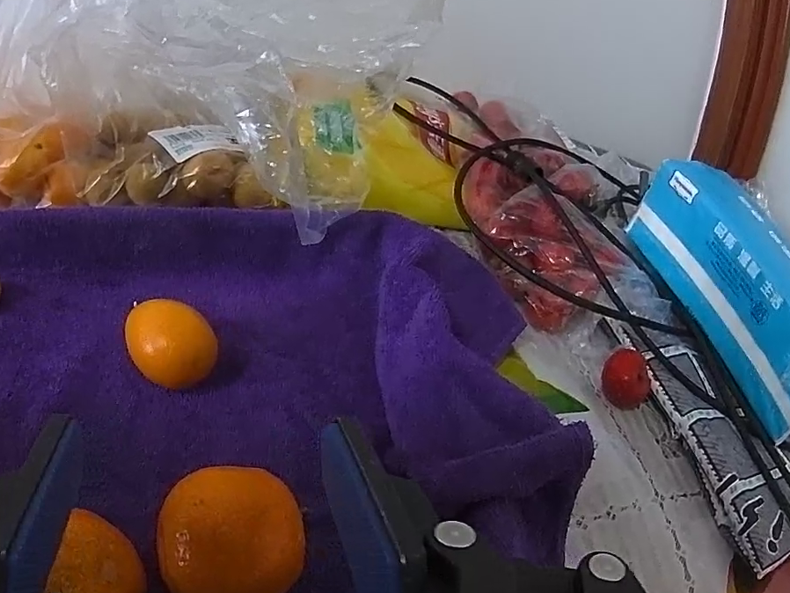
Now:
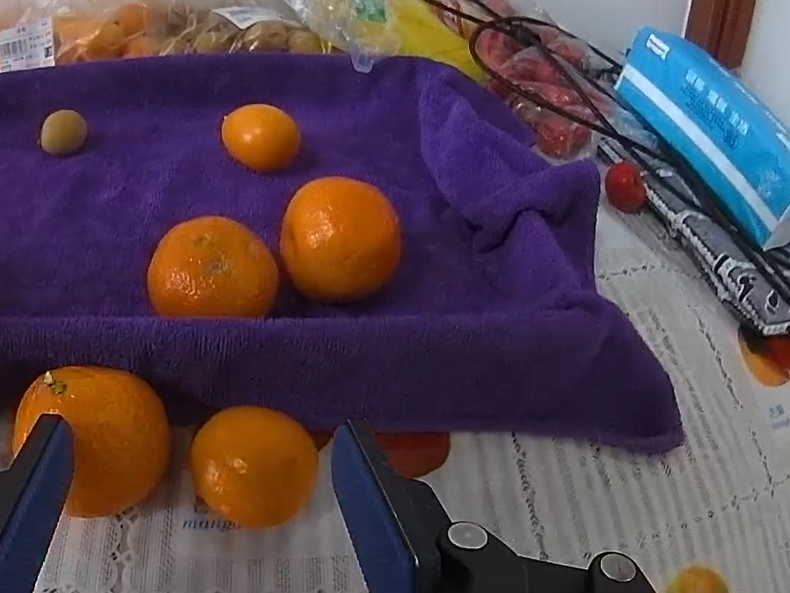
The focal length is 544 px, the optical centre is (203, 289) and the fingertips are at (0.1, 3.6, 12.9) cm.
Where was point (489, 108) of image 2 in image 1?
[470, 287]
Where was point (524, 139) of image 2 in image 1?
[505, 348]
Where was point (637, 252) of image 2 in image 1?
[629, 483]
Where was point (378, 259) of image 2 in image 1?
[271, 588]
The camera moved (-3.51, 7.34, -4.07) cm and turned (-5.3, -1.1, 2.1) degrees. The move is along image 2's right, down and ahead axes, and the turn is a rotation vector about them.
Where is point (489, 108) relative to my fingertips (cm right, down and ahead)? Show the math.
Same point in image 1: (470, 287)
Lens distortion: too large to triangulate
Depth ≈ 25.6 cm
Right of the camera ≈ 15.7 cm
Down from the camera ≈ -9.9 cm
From the fingertips = (right, down, depth) − fingertips = (15.7, -9.9, 25.6) − (0.1, 3.6, 12.9) = (15.6, -13.5, 12.7) cm
Would the fingertips close on that exact spot? no
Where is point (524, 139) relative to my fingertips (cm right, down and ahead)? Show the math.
Same point in image 1: (505, 348)
Lens distortion: too large to triangulate
Depth ≈ 24.7 cm
Right of the camera ≈ 17.3 cm
Down from the camera ≈ -8.1 cm
From the fingertips = (right, down, depth) − fingertips = (17.3, -8.1, 24.7) − (0.1, 3.6, 12.9) = (17.2, -11.7, 11.8) cm
Would the fingertips close on that exact spot? no
